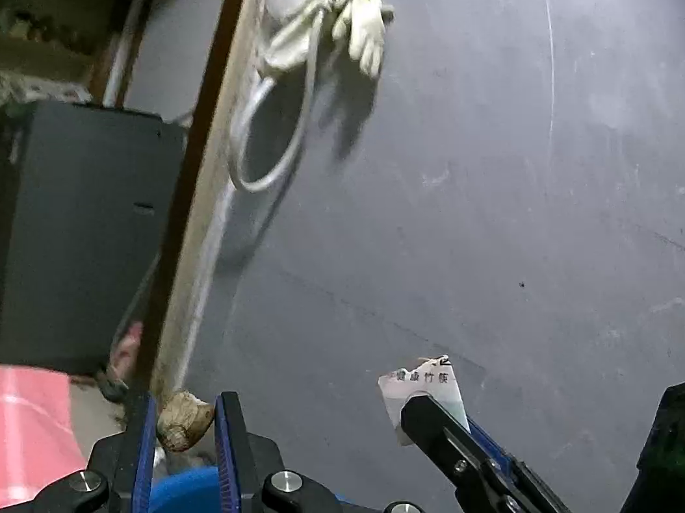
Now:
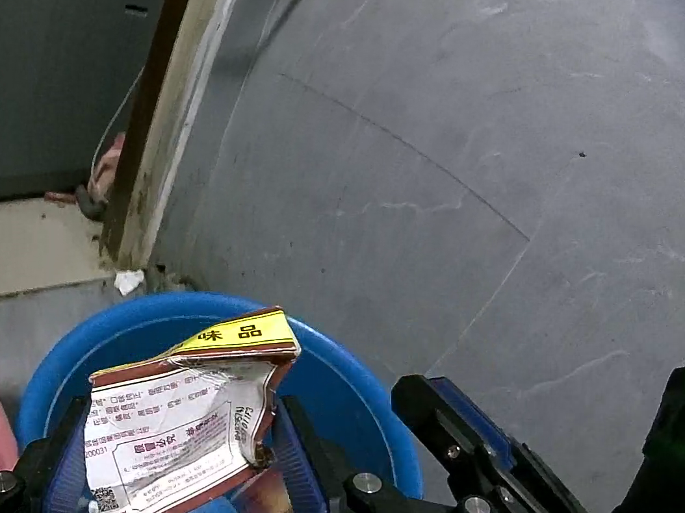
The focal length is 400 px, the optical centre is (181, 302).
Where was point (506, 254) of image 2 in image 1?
[472, 388]
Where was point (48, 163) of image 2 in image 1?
[71, 350]
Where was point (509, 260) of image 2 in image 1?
[475, 392]
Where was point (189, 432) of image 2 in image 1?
out of view
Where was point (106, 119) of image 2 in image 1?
[120, 310]
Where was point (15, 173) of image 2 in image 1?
[43, 357]
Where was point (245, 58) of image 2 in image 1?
[241, 255]
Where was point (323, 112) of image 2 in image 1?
[310, 299]
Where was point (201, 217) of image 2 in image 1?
[212, 398]
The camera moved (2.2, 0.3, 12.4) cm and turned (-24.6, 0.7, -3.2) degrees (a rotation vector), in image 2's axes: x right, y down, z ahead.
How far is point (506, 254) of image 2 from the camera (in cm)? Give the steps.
Same point in image 1: (472, 388)
Lens distortion: too large to triangulate
Depth ≈ 38.8 cm
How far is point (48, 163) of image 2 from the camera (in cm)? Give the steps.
Same point in image 1: (71, 350)
Lens distortion: too large to triangulate
Depth ≈ 104.2 cm
